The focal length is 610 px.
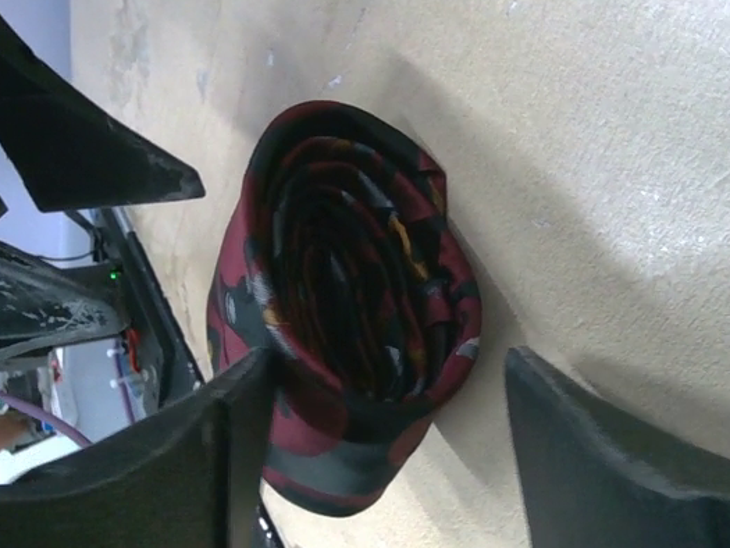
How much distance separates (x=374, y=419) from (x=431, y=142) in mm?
87

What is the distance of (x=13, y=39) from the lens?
238 millimetres

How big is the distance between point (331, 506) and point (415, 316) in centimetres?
5.9

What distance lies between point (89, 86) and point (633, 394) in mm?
562

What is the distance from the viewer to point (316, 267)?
0.17m

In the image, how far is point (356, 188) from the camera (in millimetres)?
182

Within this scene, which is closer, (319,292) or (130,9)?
(319,292)

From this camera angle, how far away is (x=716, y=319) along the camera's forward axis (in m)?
0.12

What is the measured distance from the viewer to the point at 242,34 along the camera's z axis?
0.935ft

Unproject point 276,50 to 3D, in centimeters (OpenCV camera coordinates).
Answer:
(-3.7, -9.4, 26.0)

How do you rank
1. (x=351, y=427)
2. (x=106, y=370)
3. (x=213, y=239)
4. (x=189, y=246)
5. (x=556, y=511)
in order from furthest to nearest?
1. (x=106, y=370)
2. (x=189, y=246)
3. (x=213, y=239)
4. (x=351, y=427)
5. (x=556, y=511)

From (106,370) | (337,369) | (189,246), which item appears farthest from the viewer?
(106,370)

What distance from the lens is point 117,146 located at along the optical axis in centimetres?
24.6

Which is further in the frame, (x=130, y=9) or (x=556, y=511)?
(x=130, y=9)

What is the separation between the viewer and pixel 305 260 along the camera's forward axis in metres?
0.17

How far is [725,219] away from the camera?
0.12 metres

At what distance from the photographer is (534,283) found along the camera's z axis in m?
0.16

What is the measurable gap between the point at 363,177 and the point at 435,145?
0.02 m

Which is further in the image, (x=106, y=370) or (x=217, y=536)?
(x=106, y=370)

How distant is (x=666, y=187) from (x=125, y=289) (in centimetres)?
45.2

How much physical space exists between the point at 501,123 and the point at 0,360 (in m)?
0.17

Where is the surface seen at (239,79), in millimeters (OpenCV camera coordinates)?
(-59, -92, 294)

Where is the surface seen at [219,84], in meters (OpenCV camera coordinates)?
(-0.075, -0.097, 0.317)
